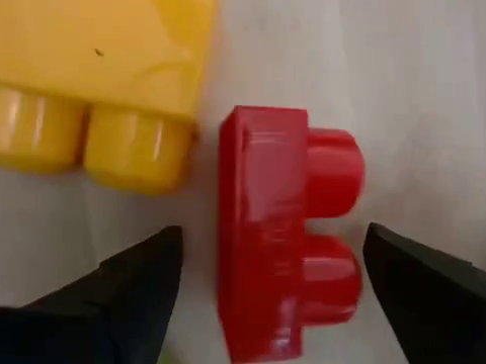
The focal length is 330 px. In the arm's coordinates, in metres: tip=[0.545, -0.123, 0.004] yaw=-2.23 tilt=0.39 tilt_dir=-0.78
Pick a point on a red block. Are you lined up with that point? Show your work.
Red block: pixel (290, 165)
Going straight down, the gripper lands at: (273, 238)
Offset right in the image ≈ 0.000 m
Offset up in the image ≈ 0.023 m
Image right, in the arm's axes = (cos(yaw), sin(yaw)) = (cos(-2.23), sin(-2.23)) = (-0.612, -0.790)
Image up, in the arm's axes = (-sin(yaw), cos(yaw)) = (0.790, -0.612)
Move = offset right × image right + offset up × image up = 0.000 × (-0.612, -0.790) + 0.023 × (0.790, -0.612) = (0.018, -0.014) m
Goal = tip + move = (0.545, -0.123) + (0.018, -0.014) = (0.563, -0.137) m
Distance to move = √(0.018² + (-0.014)²) = 0.023 m
Lined up (within 0.02 m)? 0.023 ≥ 0.02, so no
